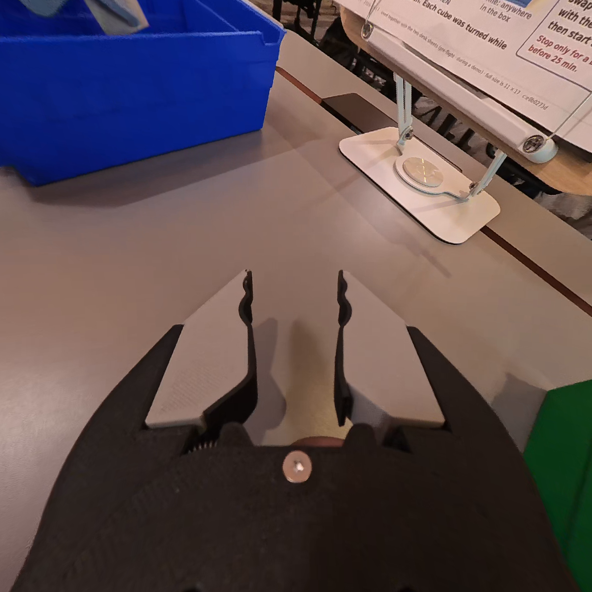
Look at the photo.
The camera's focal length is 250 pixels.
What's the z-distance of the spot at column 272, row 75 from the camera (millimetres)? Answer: About 291 mm.
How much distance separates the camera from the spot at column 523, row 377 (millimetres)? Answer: About 236 mm.
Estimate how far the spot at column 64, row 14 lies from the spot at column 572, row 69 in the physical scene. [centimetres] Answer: About 49.5 cm.
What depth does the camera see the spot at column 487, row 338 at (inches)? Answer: About 9.8 in.
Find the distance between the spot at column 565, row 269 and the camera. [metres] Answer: About 0.337 m.
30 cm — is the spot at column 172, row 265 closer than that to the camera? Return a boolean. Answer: True
